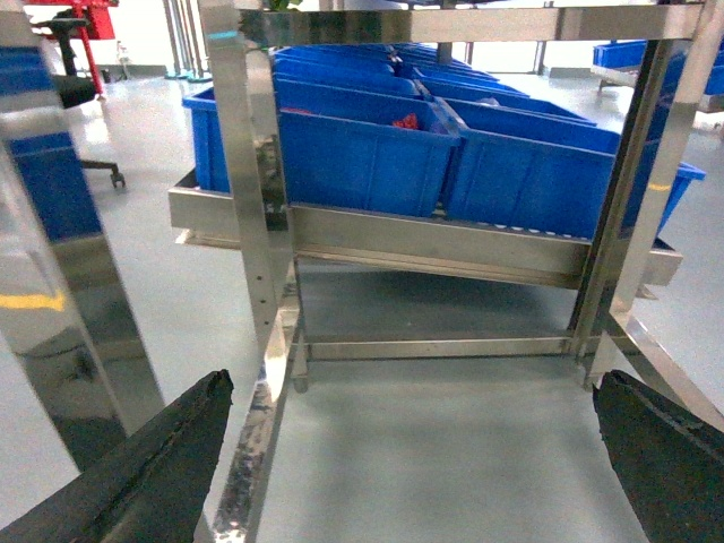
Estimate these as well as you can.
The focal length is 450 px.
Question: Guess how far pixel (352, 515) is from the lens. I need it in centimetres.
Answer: About 67.0 centimetres

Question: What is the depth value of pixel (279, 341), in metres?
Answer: About 0.707 metres

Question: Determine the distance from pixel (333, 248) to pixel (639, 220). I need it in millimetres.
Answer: About 516 millimetres

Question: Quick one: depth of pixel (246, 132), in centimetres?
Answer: About 67.4 centimetres

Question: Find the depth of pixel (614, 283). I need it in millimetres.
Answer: About 766 millimetres

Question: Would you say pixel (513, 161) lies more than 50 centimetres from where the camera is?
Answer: Yes

